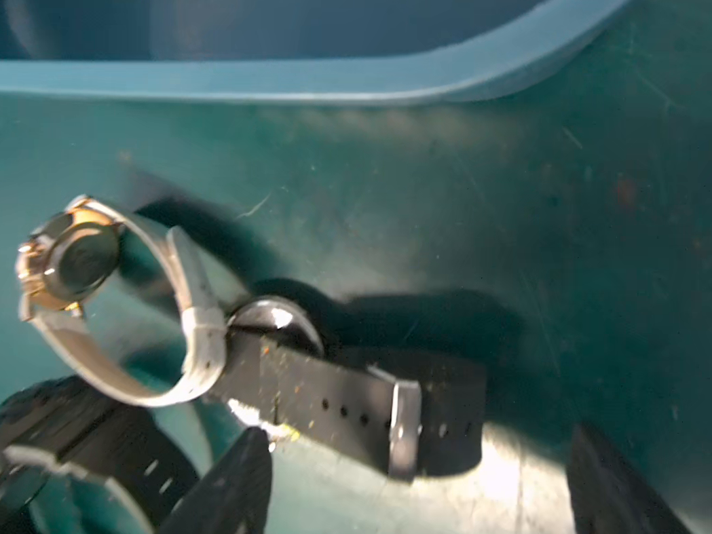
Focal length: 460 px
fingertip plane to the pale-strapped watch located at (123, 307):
2.7 in
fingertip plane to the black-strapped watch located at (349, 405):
0.6 in
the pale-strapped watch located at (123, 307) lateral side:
left
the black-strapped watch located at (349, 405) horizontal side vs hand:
left
